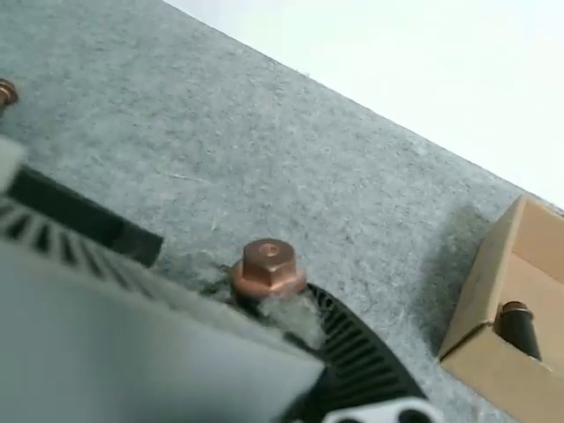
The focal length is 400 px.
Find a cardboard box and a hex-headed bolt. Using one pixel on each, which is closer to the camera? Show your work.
Cardboard box: pixel (517, 266), depth ≈ 33.0 cm
Hex-headed bolt: pixel (267, 272), depth ≈ 9.8 cm
Compare the depths: 9.8 < 33.0
Closer to the camera: hex-headed bolt
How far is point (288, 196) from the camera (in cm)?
31.3
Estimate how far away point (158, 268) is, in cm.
23.4
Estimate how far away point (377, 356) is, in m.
0.091
